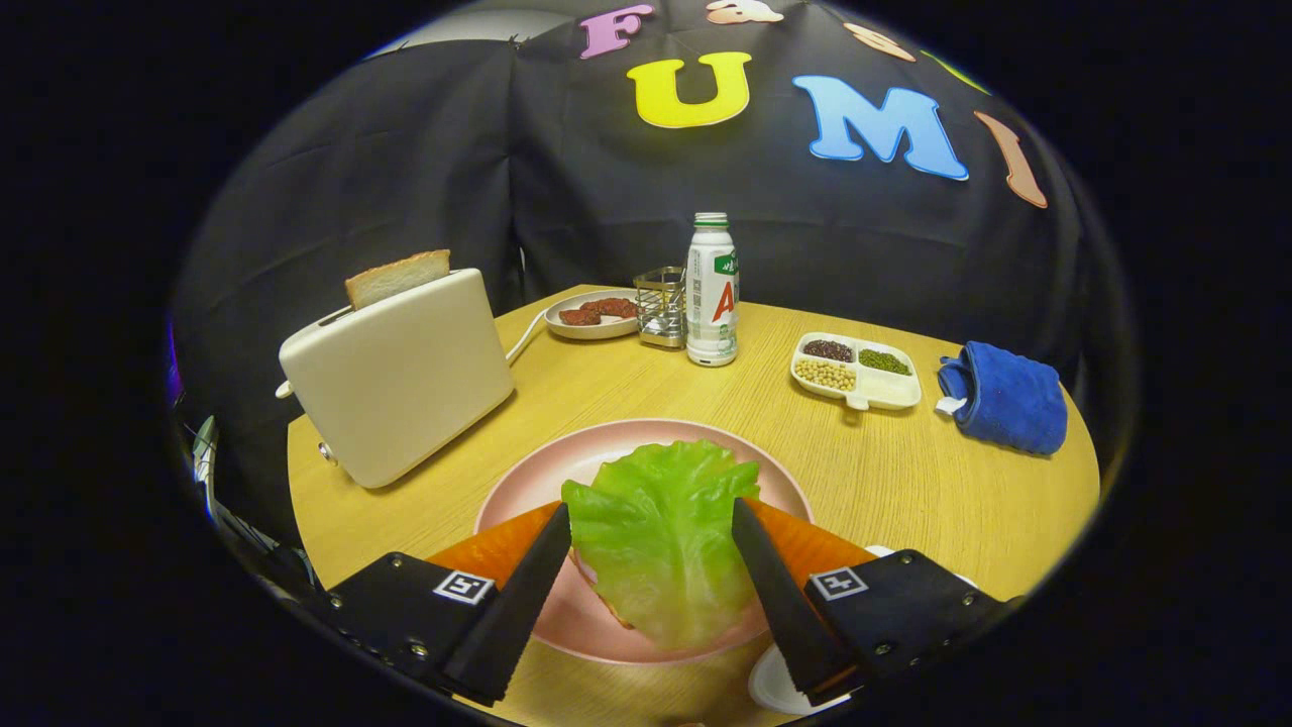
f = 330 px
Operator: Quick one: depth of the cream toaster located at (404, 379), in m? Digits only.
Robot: 0.212
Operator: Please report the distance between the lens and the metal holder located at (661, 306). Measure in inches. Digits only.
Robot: 16.6
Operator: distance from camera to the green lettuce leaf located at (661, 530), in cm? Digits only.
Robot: 13.8
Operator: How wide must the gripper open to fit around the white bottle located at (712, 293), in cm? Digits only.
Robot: 6.0
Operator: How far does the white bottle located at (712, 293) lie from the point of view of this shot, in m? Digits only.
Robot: 0.340
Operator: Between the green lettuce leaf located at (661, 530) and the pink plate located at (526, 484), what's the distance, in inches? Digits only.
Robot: 4.7
